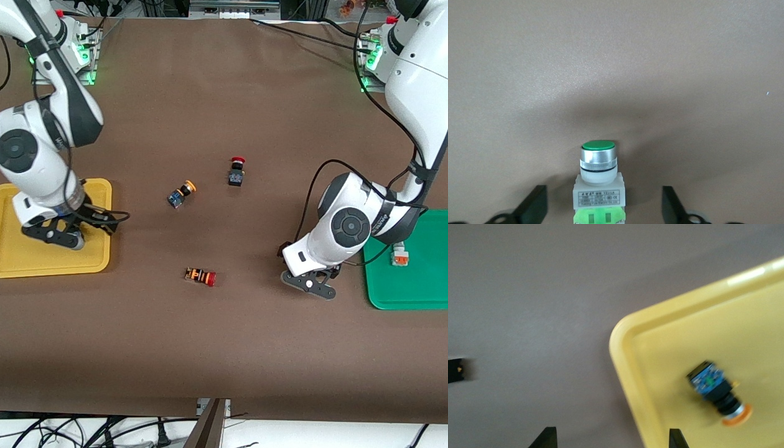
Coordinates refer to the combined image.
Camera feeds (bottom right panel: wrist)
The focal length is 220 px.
How much should the claw move across and up or down to aim at the yellow-capped button at (717,393)? Use m. Format: JSON Use signs: + is right and down.
=> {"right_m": 0.111, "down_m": -0.010}
Along the approach axis only, how far from the fingertips to the yellow-capped button at (717,393)? Use m. Format: JSON
=> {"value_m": 0.082}
